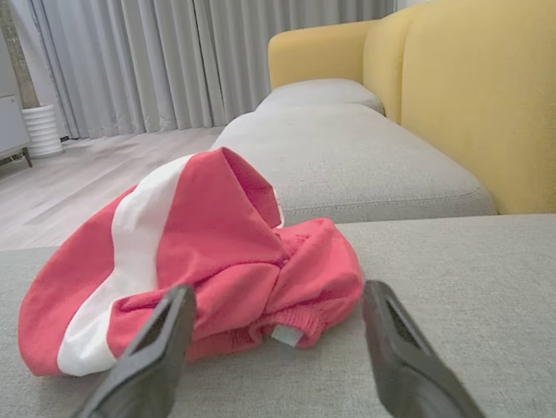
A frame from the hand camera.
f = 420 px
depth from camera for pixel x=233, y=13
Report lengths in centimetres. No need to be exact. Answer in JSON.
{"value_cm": 354}

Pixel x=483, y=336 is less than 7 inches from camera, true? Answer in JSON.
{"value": false}

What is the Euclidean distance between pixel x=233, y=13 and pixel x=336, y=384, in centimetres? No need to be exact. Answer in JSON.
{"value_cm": 373}

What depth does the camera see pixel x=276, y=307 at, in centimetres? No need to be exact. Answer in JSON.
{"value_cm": 23}

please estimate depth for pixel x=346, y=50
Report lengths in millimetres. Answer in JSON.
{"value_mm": 2740}

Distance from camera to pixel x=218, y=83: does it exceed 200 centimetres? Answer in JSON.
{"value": true}

